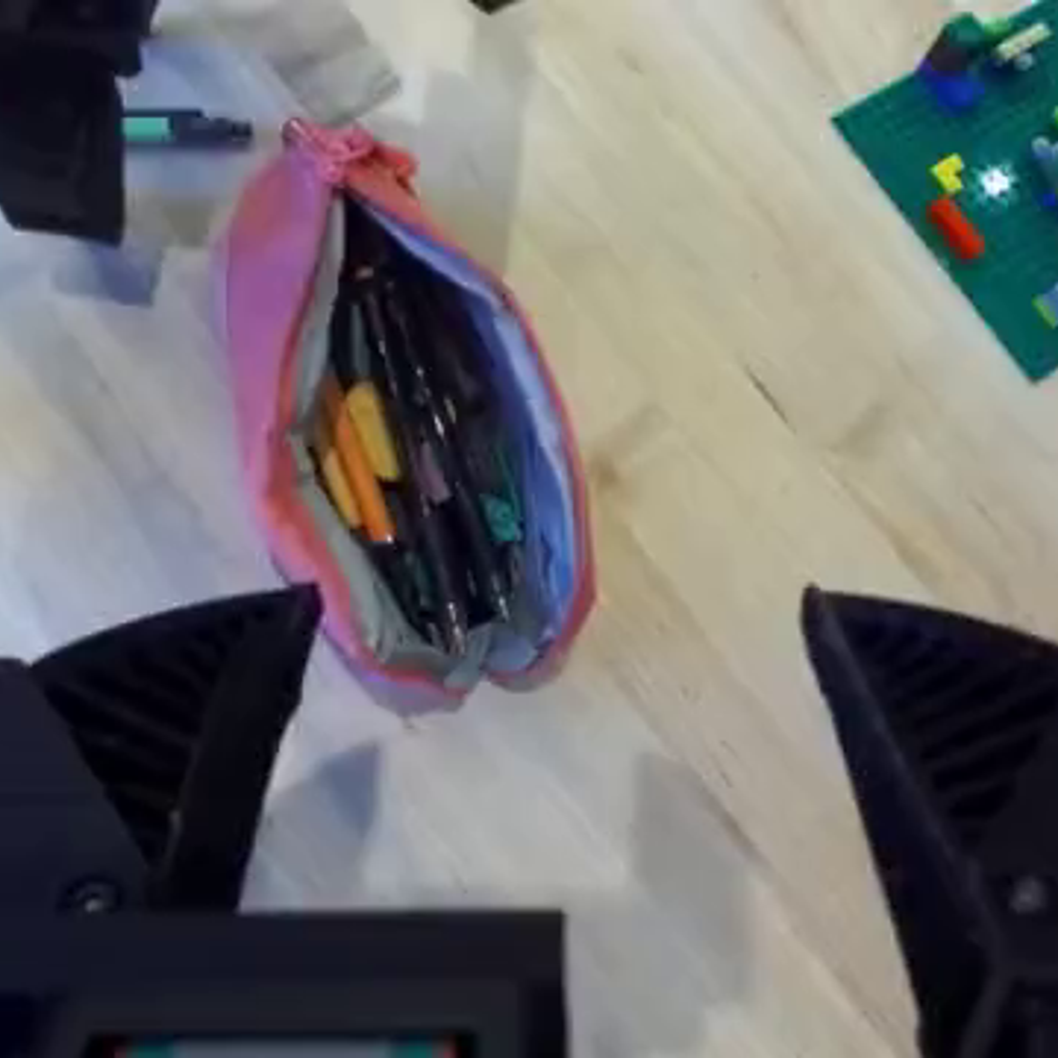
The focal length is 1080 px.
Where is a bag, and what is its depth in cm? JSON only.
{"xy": [407, 442], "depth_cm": 40.7}
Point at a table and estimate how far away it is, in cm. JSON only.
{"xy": [833, 559], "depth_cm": 46.3}
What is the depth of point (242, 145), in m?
0.464
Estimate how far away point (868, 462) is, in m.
0.478
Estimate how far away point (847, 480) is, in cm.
47.4
